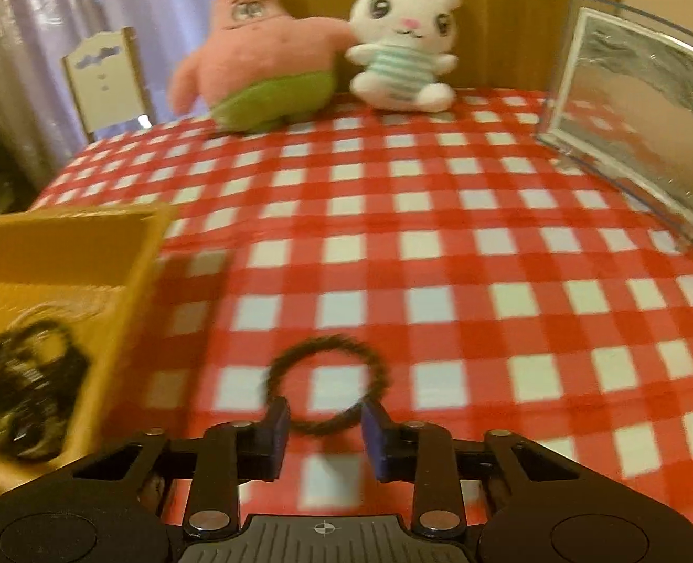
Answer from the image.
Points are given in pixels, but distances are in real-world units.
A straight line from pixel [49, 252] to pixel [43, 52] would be 1631 mm long.
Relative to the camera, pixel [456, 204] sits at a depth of 308 mm.
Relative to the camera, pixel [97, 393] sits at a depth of 158 mm.
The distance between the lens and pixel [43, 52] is 1079 mm.
